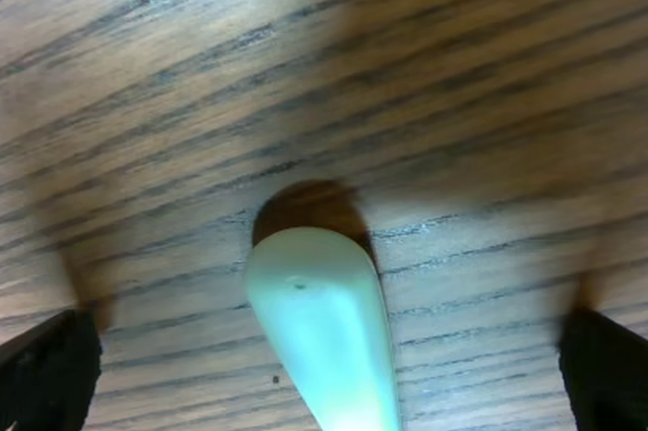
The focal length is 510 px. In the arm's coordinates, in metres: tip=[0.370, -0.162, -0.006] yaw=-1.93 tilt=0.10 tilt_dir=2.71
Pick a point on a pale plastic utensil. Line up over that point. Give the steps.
Pale plastic utensil: at (315, 296)
Going straight down, the gripper lands at: (321, 340)
Offset right in the image ≈ -0.001 m
Offset up in the image ≈ 0.019 m
Image right, in the arm's axes = (cos(yaw), sin(yaw)) = (cos(-1.93), sin(-1.93)) = (-0.352, -0.936)
Image up, in the arm's axes = (-sin(yaw), cos(yaw)) = (0.936, -0.352)
Move = offset right × image right + offset up × image up = -0.001 × (-0.352, -0.936) + 0.019 × (0.936, -0.352) = (0.018, -0.006) m
New position = tip + move = (0.370, -0.162) + (0.018, -0.006) = (0.388, -0.168) m
Length of the move = √(0.018² + (-0.006)²) = 0.019 m
Lined up before the move (within 0.02 m)? 0.019 < 0.02, so yes
